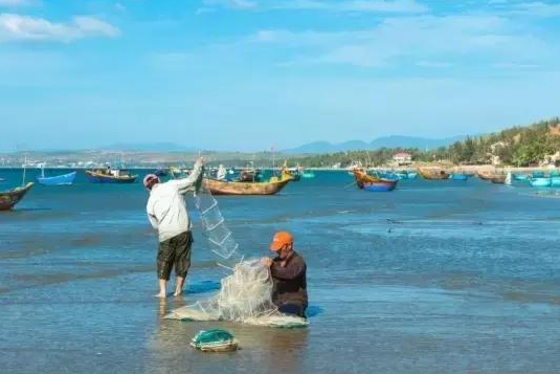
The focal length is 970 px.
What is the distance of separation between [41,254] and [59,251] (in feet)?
2.09

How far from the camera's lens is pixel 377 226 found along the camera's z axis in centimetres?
2961

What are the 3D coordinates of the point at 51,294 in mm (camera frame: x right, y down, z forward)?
(-2950, 1394, 12556)

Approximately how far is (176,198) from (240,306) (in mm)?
2062

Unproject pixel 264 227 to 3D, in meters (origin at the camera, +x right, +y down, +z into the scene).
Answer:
(-0.48, 1.25, 29.79)

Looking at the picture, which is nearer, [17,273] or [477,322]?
[477,322]

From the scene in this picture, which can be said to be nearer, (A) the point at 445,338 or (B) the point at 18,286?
(A) the point at 445,338

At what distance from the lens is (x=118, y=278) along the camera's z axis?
1473 cm

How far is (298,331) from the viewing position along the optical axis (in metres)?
9.68

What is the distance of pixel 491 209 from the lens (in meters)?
43.7

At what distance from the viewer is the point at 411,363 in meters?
8.20

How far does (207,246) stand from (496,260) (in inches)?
253

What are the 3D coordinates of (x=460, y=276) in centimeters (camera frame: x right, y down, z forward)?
(282, 139, 1526)

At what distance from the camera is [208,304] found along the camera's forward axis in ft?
34.6

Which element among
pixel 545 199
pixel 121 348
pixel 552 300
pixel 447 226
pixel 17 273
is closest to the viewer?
pixel 121 348

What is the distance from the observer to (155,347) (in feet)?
28.8

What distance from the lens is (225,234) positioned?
1306 centimetres

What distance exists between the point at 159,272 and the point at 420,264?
6.63 meters

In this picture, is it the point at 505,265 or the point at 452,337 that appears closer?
the point at 452,337

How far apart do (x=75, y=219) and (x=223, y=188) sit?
95.2ft

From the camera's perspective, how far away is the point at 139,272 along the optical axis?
1554 centimetres

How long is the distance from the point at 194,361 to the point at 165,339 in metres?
1.07

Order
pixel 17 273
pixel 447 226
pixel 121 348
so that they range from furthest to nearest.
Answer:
pixel 447 226 → pixel 17 273 → pixel 121 348
